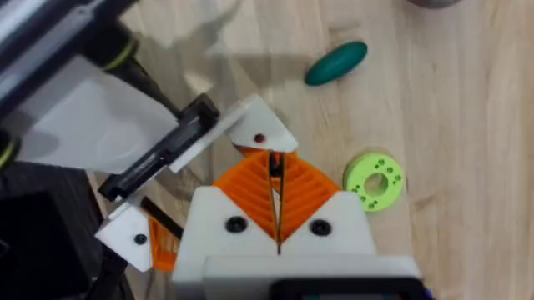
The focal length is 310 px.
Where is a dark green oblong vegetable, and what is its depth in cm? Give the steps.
Position in the image: (335, 64)
Endpoints: (306, 84), (365, 44)
Apparent span = √((365 - 306)² + (84 - 44)²) = 71 px
Actual span ≈ 9.0 cm
Depth = focal length · actual span / apparent span = 310 · 9.0 / 71 = 39.3 cm
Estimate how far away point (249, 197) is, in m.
0.160
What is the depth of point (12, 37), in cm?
9.5
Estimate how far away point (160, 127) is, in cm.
20.4
